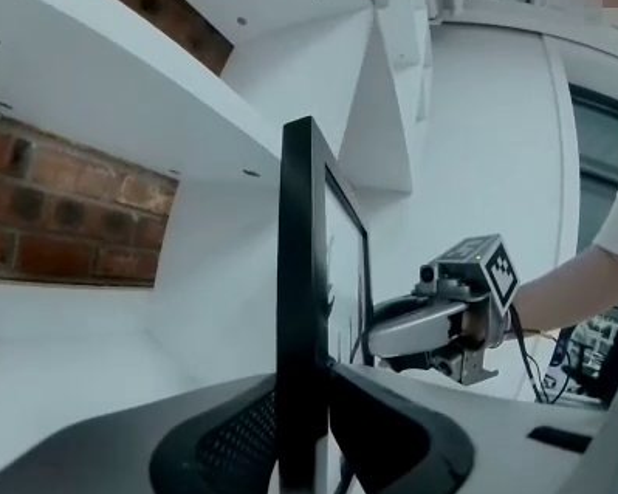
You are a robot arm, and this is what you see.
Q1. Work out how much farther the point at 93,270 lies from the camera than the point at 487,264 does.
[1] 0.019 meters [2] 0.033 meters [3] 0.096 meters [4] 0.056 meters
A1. 3

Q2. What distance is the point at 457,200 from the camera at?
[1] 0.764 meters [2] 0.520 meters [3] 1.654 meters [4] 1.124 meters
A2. 1

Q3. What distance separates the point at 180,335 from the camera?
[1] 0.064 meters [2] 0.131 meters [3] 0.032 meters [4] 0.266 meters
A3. 4

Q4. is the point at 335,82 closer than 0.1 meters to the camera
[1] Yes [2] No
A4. 2

